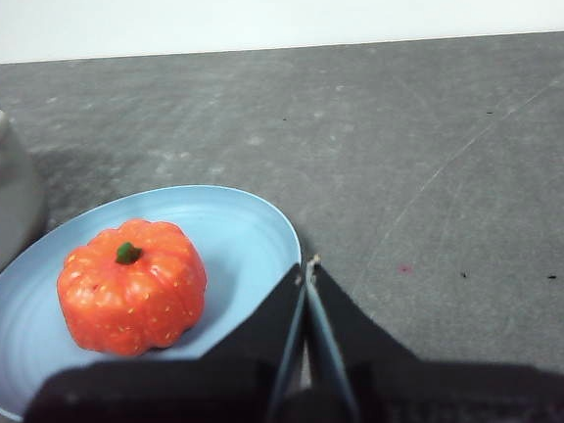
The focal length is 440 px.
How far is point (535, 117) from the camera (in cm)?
45.1
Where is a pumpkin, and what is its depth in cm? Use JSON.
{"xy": [132, 288], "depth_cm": 22.8}
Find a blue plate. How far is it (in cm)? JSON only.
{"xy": [250, 229], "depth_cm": 33.4}
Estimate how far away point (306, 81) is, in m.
0.61
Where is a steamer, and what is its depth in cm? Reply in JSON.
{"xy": [5, 192], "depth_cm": 29.5}
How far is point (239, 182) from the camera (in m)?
0.41
